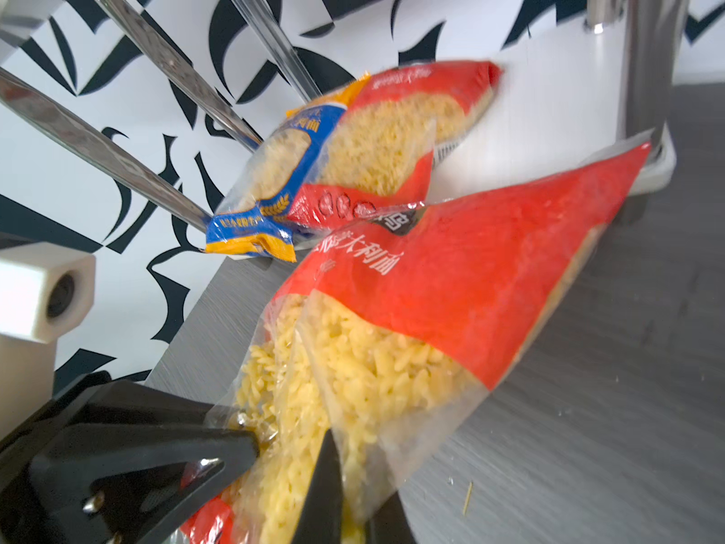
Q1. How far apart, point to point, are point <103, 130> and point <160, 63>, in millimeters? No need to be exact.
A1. A string stretched from point <103, 130> to point <160, 63> would measure 173 mm.

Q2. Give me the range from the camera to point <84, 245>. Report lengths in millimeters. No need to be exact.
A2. From the look of it, point <84, 245> is 498 mm from the camera.

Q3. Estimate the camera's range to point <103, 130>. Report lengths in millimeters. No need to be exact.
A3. Along the camera's viewing axis, point <103, 130> is 479 mm out.

